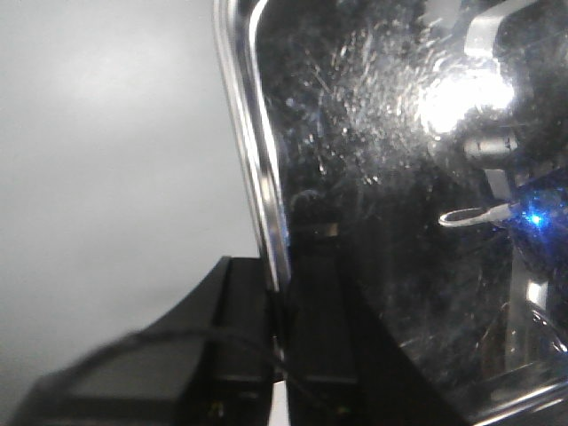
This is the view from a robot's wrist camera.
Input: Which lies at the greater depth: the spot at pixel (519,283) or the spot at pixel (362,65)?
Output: The spot at pixel (519,283).
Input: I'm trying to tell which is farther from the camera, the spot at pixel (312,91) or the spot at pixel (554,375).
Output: The spot at pixel (554,375).
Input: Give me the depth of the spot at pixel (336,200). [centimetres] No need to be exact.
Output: 13 cm.
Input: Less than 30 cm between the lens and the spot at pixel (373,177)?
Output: Yes.
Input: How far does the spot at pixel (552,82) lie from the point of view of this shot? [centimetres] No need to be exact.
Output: 14 cm.
